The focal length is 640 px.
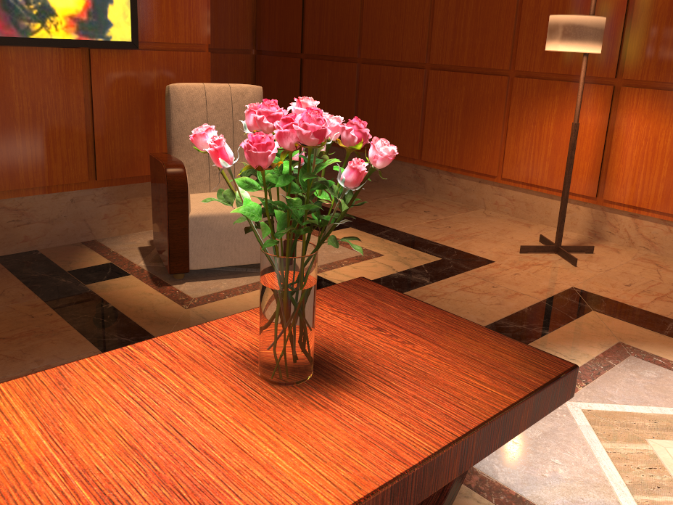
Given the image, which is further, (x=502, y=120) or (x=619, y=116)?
(x=502, y=120)

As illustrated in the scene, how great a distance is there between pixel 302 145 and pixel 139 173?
120 inches

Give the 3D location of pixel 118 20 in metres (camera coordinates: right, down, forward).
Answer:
(-1.22, -1.29, 3.54)

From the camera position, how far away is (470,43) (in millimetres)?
4849

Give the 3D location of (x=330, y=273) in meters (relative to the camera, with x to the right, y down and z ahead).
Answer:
(-0.03, 0.12, 3.54)

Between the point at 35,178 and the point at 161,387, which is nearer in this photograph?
the point at 161,387

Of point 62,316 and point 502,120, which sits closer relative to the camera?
point 62,316

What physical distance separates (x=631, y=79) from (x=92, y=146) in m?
3.36

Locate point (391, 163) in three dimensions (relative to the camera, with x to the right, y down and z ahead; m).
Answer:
(0.50, -0.80, 5.75)

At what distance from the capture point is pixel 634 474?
2.01 meters

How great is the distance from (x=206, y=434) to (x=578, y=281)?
9.52 ft

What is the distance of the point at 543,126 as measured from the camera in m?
4.54

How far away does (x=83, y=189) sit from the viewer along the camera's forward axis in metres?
3.76

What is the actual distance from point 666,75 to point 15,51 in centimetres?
373

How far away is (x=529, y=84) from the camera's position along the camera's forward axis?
14.9 feet

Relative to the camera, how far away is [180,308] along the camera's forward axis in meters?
3.01

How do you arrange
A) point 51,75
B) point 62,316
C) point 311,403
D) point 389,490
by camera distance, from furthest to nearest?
point 51,75, point 62,316, point 311,403, point 389,490

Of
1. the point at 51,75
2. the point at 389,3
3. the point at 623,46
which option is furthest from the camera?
the point at 389,3

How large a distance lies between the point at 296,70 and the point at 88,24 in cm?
316

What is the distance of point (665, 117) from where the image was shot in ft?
12.9

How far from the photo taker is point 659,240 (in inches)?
163

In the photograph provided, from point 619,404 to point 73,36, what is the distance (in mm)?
3159

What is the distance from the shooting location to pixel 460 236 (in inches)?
171
